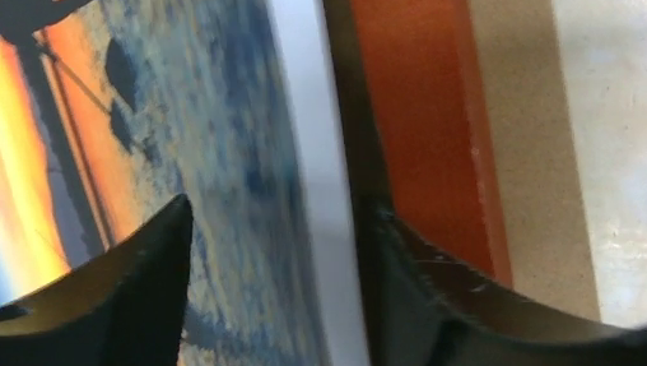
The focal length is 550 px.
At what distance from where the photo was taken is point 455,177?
13.8 cm

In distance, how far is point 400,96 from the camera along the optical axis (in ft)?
0.444

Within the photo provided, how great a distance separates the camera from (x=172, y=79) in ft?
0.495

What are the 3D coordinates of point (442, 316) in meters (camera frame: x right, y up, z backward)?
(0.015, -0.017, -0.076)

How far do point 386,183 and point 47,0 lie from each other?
0.378 ft

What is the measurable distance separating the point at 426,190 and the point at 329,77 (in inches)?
1.48

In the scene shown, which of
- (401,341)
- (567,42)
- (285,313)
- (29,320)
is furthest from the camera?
(285,313)

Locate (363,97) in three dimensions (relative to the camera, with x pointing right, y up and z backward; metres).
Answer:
(0.010, 0.022, -0.139)

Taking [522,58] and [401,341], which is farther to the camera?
[522,58]

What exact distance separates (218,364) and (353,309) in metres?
0.065

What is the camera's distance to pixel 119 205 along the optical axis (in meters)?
0.179

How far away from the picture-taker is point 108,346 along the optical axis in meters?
0.072

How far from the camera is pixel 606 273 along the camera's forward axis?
0.146m

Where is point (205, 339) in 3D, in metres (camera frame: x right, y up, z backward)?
(-0.040, -0.052, -0.187)

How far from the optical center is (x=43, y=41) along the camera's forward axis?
0.538 ft

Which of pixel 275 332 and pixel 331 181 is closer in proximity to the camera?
pixel 331 181

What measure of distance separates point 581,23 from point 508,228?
54mm

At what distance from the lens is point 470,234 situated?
0.143 meters

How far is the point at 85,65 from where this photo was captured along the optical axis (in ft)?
0.529

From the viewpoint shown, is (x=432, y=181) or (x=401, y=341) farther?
(x=432, y=181)

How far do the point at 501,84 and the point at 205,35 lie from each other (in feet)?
0.247

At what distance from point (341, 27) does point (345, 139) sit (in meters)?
0.029

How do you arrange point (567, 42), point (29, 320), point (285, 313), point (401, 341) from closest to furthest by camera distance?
point (29, 320) < point (401, 341) < point (567, 42) < point (285, 313)
